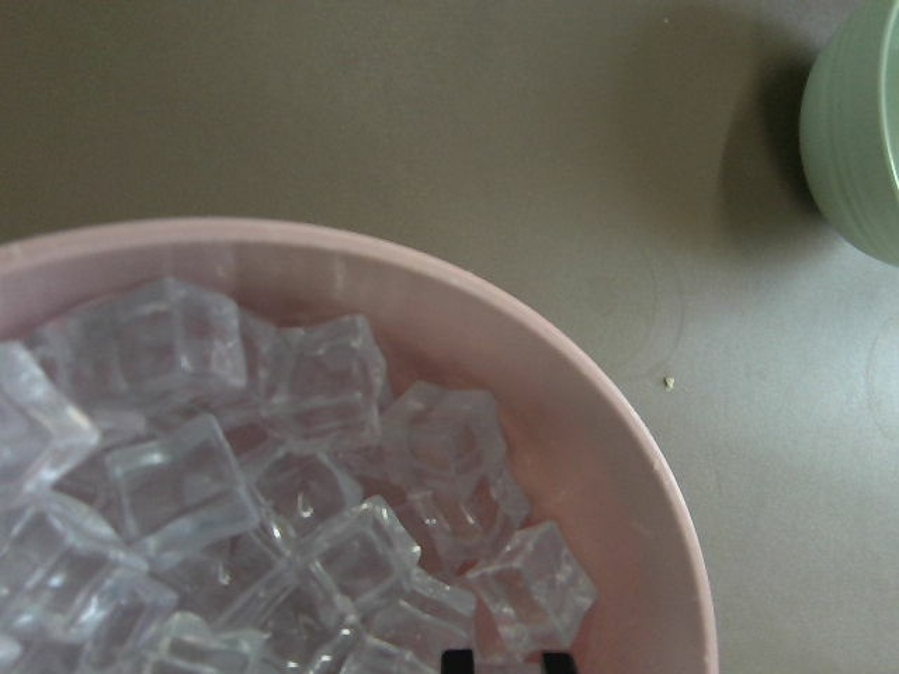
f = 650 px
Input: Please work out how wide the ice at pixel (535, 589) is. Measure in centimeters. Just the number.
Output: 2.5
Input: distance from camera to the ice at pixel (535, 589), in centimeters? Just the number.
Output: 16.5
